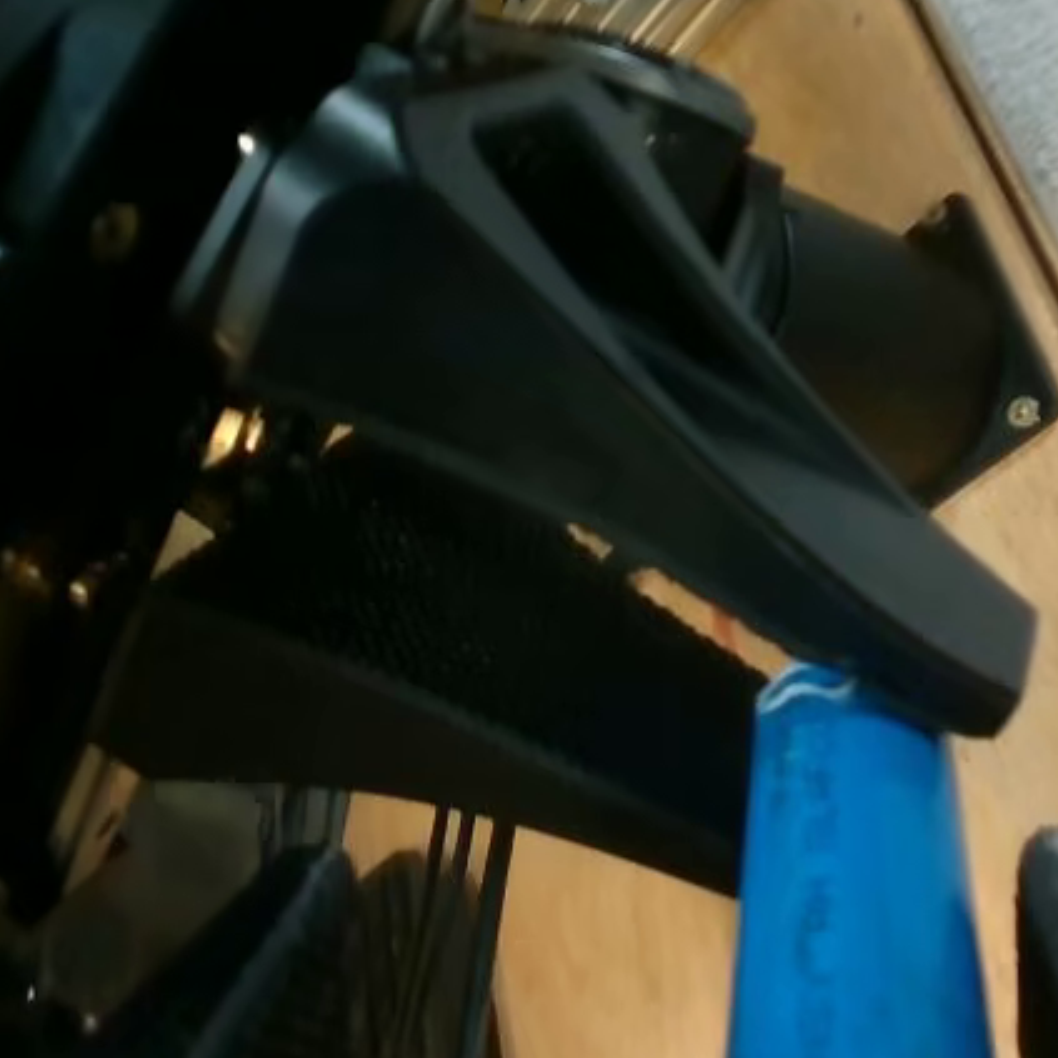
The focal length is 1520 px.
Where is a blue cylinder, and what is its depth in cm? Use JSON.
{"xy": [859, 989], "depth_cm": 10.1}
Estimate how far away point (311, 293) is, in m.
0.117
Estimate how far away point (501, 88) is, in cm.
13.7
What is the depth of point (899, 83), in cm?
45.4
